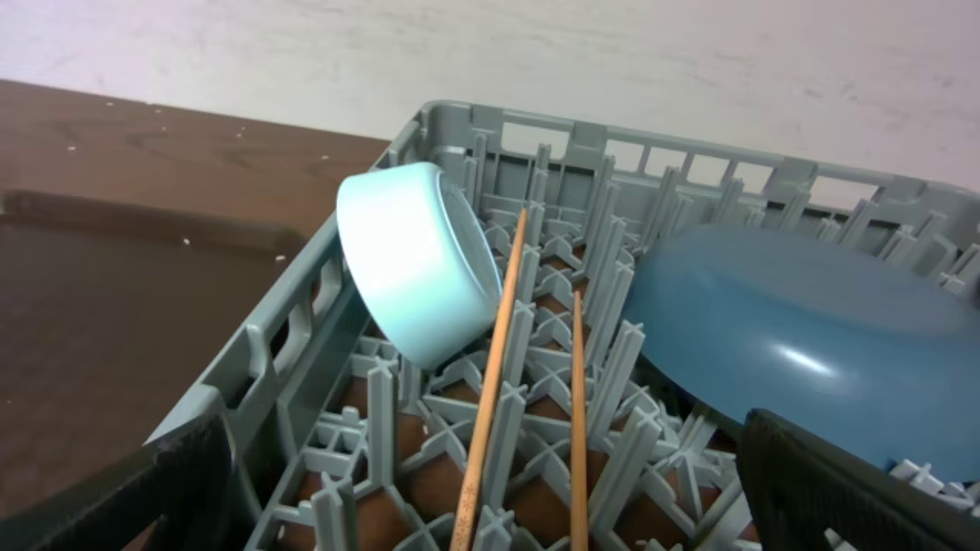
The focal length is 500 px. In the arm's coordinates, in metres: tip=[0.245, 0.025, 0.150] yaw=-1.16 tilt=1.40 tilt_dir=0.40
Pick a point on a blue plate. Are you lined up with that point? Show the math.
Blue plate: at (798, 329)
Where the gripper would land if lowered straight down: below the image
Error right in the image: about 0.145 m
Error up in the image: about 0.111 m
Image right, in the arm's axes = (cos(yaw), sin(yaw)) = (cos(-1.16), sin(-1.16)) = (0.399, -0.917)
Image up, in the arm's axes = (-sin(yaw), cos(yaw)) = (0.917, 0.399)
Move = error right * image right + error up * image up = 0.145 * (0.399, -0.917) + 0.111 * (0.917, 0.399) = (0.160, -0.089) m
New position = tip + move = (0.245, 0.025) + (0.160, -0.089) = (0.405, -0.064) m
Length of the move = sqrt(0.160^2 + (-0.089)^2) = 0.183 m
Lined up (within 0.02 m)? 0.183 >= 0.02, so no
